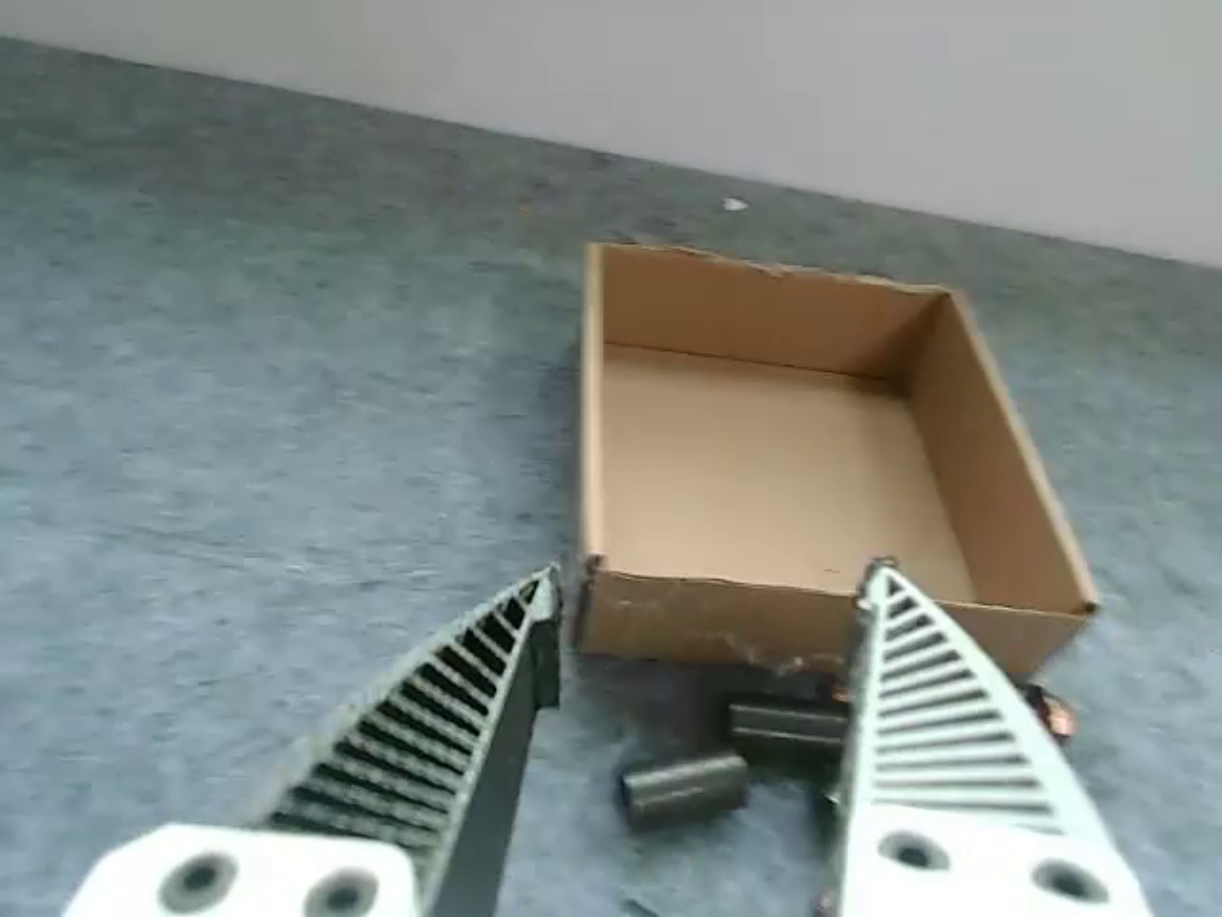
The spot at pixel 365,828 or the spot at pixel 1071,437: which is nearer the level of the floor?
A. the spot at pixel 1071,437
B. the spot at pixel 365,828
A.

